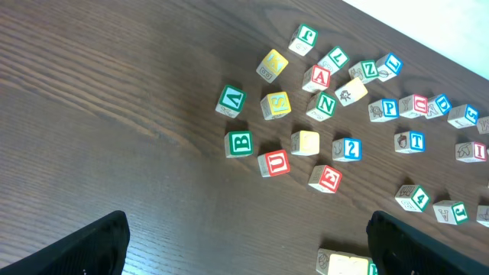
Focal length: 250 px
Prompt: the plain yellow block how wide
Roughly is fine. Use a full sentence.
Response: Width-wise, the plain yellow block comes in at 4cm.

